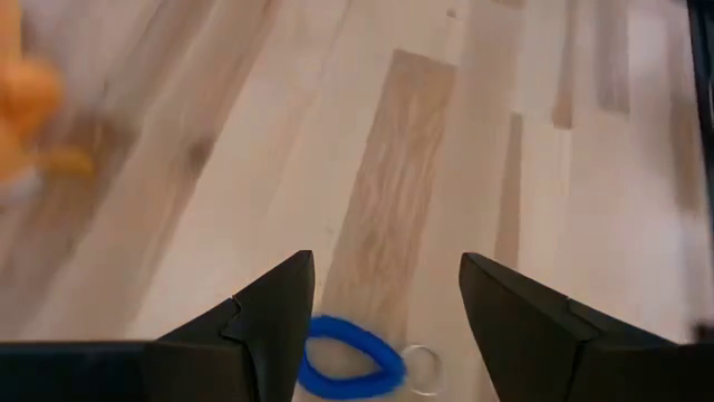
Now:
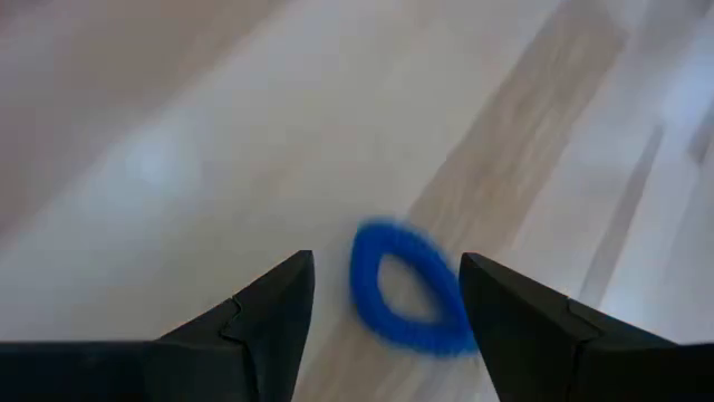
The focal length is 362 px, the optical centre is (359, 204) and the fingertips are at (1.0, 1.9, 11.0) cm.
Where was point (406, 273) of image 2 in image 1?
[334, 346]
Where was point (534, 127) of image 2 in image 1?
[399, 188]
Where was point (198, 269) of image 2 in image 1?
out of view
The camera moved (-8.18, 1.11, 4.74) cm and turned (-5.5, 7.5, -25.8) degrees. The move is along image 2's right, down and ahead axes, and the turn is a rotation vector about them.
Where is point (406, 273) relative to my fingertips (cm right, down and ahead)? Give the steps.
Match in image 1: (334, 346)
Lens distortion: small
Corrected for the turn = (334, 346) rotated by (5.5, -7.5, 25.8) degrees = (237, 277)
Parallax in x = 237 − 406 = -169 px
Pixels from centre = 237 − 359 = -122 px
Depth = (focal length × move right − pixels from centre × move ahead) / parallax = (362 × (-8.18) − (-122) × 4.74) / (-169) = (-2961.16 − (-578.28)) / (-169) = -2382.88 / (-169) = 14.1 cm
Right of the camera = (x − centre x) × depth / focal length = (406 − 359) × 14.1 / 362 = 1.8 cm
Down from the camera = (y − centre y) × depth / focal length = (273 − 204) × 14.1 / 362 = 2.7 cm
Offset = (right, down, depth) − fingertips = (1.8, 2.7, 14.1) − (1.0, 1.9, 11.0) = (0.8, 0.8, 3.1) cm
Between the fingers? no
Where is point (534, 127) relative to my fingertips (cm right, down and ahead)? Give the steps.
Match in image 1: (399, 188)
Lens distortion: small
Corrected for the turn = (399, 188) rotated by (5.5, -7.5, 25.8) degrees = (364, 163)
Parallax in x = 364 − 534 = -170 px
Pixels from centre = 364 − 359 = 5 px
Depth = (focal length × move right − pixels from centre × move ahead) / parallax = (362 × (-8.18) − 5 × 4.74) / (-170) = (-2961.16 − 23.7) / (-170) = -2984.86 / (-170) = 17.6 cm
Right of the camera = (x − centre x) × depth / focal length = (534 − 359) × 17.6 / 362 = 8.5 cm
Down from the camera = (y − centre y) × depth / focal length = (127 − 204) × 17.6 / 362 = -3.7 cm
Offset = (right, down, depth) − fingertips = (8.5, -3.7, 17.6) − (1.0, 1.9, 11.0) = (7.5, -5.6, 6.6) cm
Between the fingers? no
